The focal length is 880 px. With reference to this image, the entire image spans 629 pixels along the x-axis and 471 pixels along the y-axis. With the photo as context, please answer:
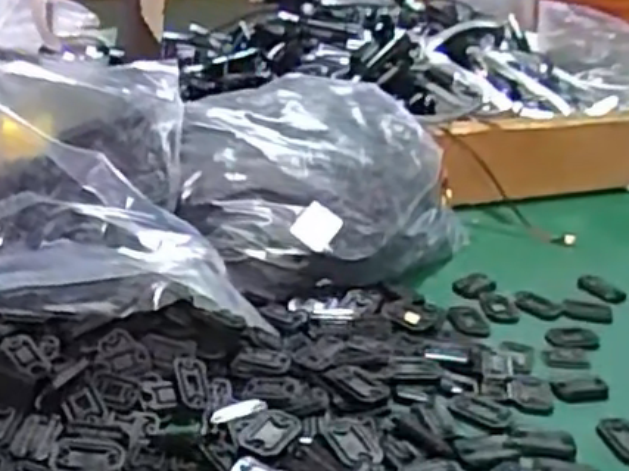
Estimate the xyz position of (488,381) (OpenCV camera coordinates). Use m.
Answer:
(0.125, 0.106, 0.644)

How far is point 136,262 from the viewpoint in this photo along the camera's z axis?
57.0cm

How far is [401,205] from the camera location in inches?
30.18

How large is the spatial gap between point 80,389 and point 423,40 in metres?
0.653

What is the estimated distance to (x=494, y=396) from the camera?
0.630 m

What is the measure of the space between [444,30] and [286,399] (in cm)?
61.1

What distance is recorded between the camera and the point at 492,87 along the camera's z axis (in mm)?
1047

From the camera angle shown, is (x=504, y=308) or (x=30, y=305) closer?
(x=30, y=305)

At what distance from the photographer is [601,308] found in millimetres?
777

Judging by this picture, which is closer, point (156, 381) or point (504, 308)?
point (156, 381)

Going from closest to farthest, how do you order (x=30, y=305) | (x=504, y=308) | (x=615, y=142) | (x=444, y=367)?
(x=30, y=305)
(x=444, y=367)
(x=504, y=308)
(x=615, y=142)

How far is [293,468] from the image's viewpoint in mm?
507

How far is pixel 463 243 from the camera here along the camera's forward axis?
2.878ft

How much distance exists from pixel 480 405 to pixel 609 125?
1.633ft

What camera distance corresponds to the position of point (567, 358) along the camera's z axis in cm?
69.9

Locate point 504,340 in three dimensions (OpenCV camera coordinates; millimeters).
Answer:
(150, 83, 709)

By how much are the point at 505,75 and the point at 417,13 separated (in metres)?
0.135

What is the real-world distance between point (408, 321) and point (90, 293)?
0.261 meters

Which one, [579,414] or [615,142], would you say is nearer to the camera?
[579,414]

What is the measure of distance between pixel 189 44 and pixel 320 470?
90.1cm

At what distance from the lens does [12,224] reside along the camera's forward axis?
0.647m

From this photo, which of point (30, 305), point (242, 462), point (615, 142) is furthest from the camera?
point (615, 142)

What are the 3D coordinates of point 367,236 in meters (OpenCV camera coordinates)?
(0.044, 0.001, 0.736)
